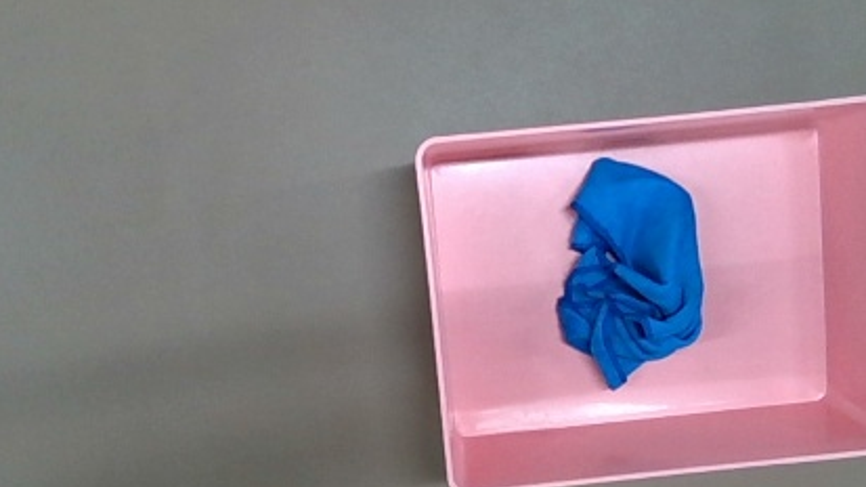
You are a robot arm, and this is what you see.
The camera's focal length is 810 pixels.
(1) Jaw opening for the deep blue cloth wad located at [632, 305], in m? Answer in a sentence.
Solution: The deep blue cloth wad located at [632, 305] is approximately 0.094 m in width.
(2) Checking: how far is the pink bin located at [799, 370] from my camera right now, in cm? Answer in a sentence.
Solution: Looking through the camera, the pink bin located at [799, 370] is about 64.1 cm away.
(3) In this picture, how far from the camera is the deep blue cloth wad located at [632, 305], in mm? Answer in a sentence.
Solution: In camera coordinates, the deep blue cloth wad located at [632, 305] has a depth of 589 mm.
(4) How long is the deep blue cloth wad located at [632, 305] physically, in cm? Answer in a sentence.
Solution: Measured end to end, the deep blue cloth wad located at [632, 305] is approximately 16.2 cm.
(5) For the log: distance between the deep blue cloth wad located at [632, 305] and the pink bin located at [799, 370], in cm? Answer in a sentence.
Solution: From the deep blue cloth wad located at [632, 305] to the pink bin located at [799, 370] it is 16.5 cm.
